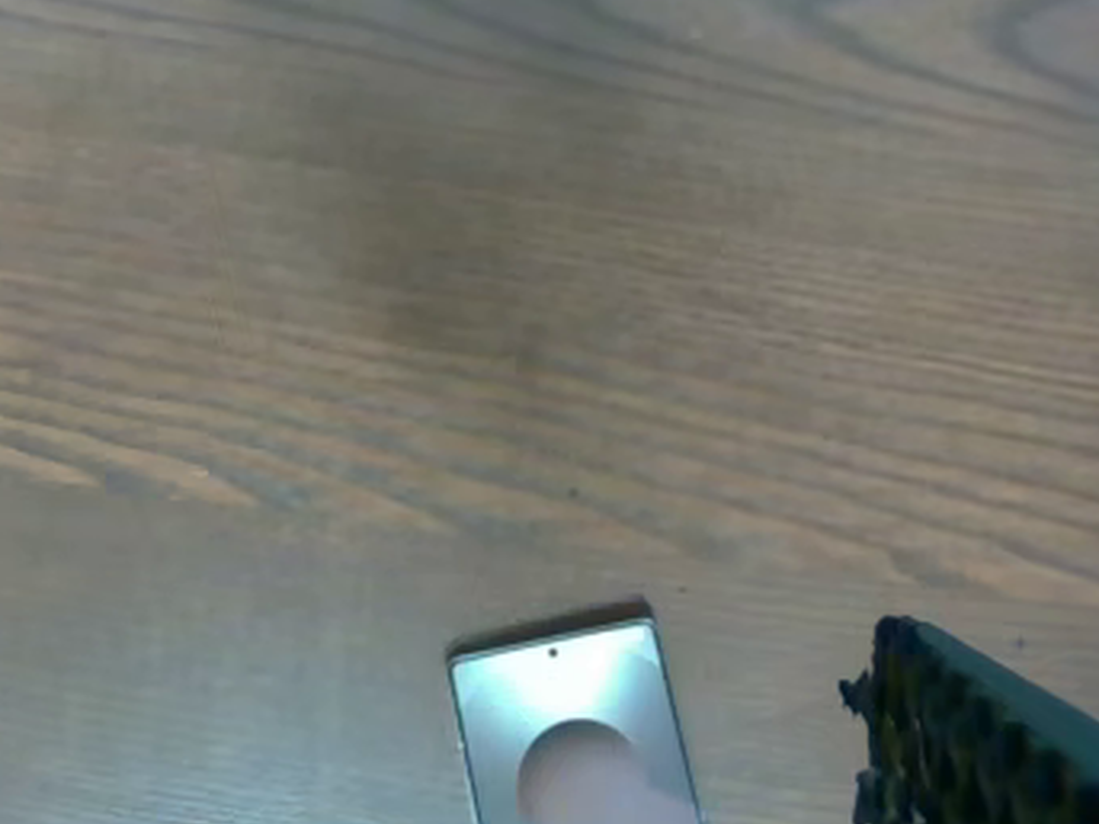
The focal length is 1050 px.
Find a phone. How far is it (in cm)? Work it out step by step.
Location: (565, 710)
Opposite edges: (472, 783), (679, 741)
Size in the image = √((679 - 472)² + (783 - 741)²) = 211 px
Actual size ≈ 7.4 cm
Distance from the camera = focal length × actual size / size in the image = 1050 × 7.4 / 211 = 36.8 cm
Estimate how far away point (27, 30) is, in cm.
45.2
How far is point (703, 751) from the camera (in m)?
0.371
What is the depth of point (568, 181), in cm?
43.7
